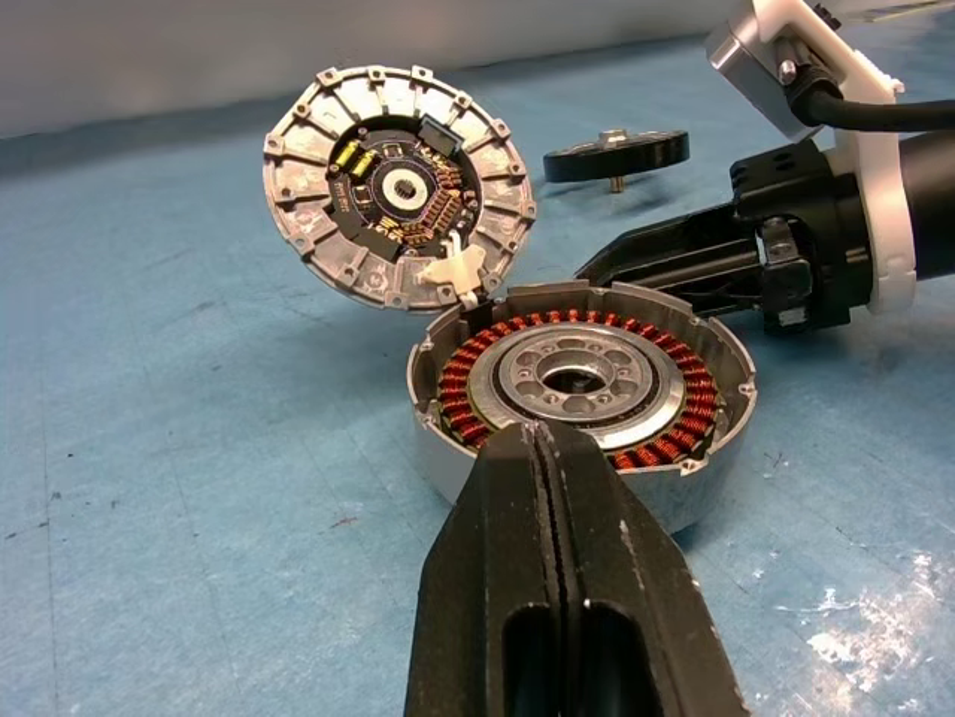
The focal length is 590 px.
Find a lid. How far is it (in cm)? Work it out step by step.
Location: (399, 185)
Edges: (291, 108), (506, 272)
Span in pixels = √((506 − 291)² + (272 − 108)²) = 270 px
Actual span ≈ 8.8 cm
Depth = focal length × actual span ÷ span in pixels = 590 × 8.8 ÷ 270 = 19.2 cm
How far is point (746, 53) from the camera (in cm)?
18.2
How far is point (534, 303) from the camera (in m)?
0.200
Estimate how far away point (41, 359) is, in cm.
22.9
